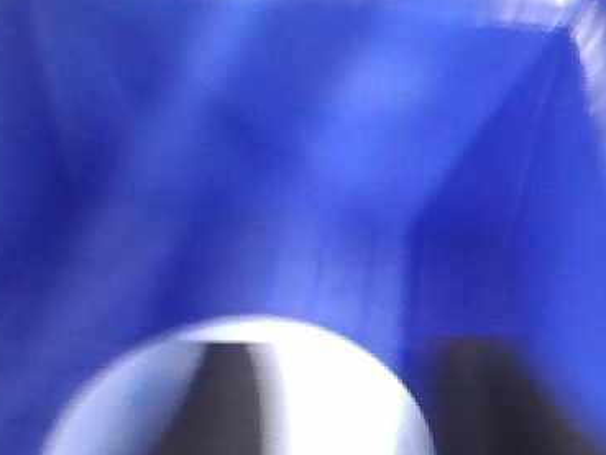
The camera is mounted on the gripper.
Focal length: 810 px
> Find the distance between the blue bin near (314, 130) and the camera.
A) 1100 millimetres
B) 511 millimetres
B)
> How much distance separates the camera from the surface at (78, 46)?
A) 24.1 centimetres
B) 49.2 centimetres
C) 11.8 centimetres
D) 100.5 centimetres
B)
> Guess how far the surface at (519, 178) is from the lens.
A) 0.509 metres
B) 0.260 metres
A)
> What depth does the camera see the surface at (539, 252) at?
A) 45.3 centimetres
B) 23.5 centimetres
A)
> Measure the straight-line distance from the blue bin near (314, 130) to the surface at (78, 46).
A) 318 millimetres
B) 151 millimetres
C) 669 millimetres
B)
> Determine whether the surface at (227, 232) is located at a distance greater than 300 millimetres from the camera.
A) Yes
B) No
A)
